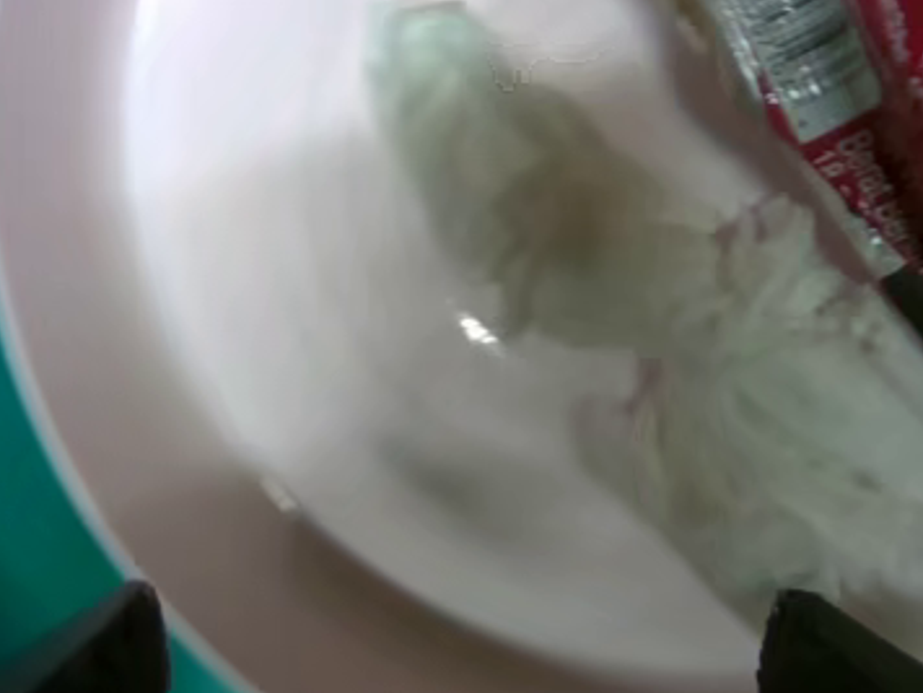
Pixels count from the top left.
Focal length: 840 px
**Are my fingertips within 30 mm of the smooth white plate located at x=198, y=219?**
No.

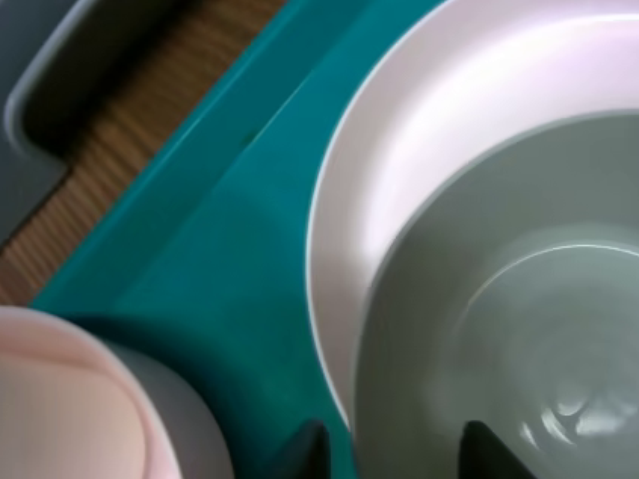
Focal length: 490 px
**Are my fingertips within 60 mm of the teal tray located at x=179, y=281?**
No.

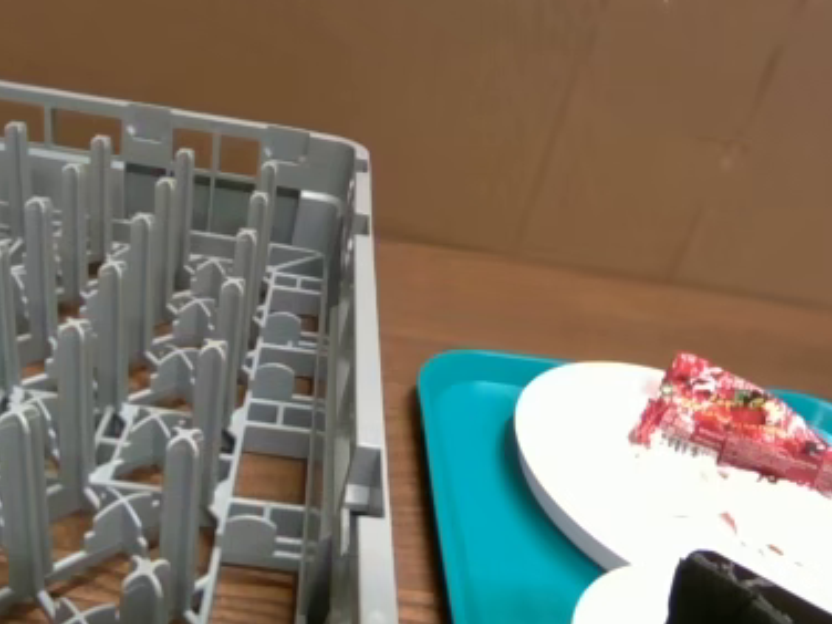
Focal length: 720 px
**Are my fingertips within 470 mm of the teal tray located at x=521, y=574?**
Yes.

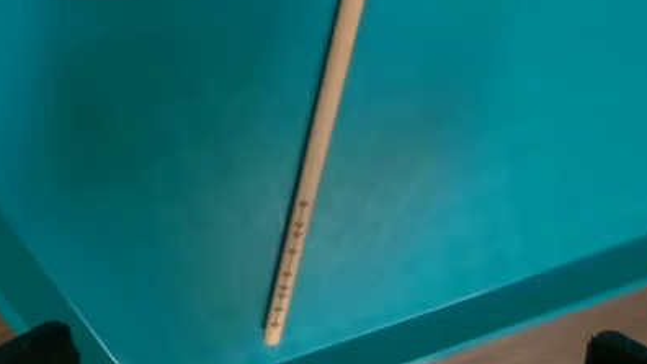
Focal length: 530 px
**Are my fingertips within 60 mm of the teal tray located at x=79, y=124?**
No.

